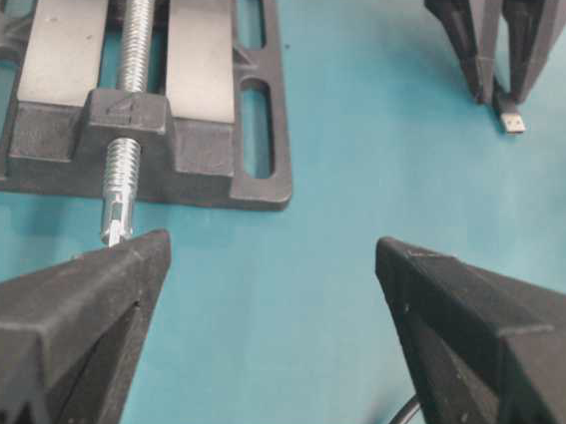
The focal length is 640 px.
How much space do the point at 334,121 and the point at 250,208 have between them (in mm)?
86

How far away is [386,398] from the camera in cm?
28.6

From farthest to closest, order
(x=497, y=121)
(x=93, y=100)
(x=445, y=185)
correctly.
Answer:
(x=497, y=121) > (x=445, y=185) > (x=93, y=100)

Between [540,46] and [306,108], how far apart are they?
0.149m

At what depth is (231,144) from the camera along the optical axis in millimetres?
303

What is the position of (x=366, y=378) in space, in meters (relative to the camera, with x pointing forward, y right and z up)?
(0.289, 0.038, -0.075)

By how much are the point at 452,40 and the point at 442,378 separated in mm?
320

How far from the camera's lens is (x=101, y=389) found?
12.6cm

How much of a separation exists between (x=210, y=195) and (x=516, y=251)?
0.562 feet

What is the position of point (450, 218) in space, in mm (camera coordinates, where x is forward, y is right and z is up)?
(351, 92, -4)

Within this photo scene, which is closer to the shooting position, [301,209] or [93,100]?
[93,100]

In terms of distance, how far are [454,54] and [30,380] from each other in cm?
39.6

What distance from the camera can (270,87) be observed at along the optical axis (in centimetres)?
36.0

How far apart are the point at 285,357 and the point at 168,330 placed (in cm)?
5.4

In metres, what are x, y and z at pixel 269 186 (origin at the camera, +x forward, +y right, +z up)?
(0.319, -0.007, 0.013)

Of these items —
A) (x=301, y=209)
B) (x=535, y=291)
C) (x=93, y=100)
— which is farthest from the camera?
(x=301, y=209)

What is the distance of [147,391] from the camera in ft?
0.855

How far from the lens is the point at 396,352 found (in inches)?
11.79

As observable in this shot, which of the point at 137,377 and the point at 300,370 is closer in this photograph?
the point at 137,377

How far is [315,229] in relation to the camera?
32.5 cm

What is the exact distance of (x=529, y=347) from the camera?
9.2 cm

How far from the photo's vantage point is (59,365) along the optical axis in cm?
9.6

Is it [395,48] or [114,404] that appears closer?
[114,404]
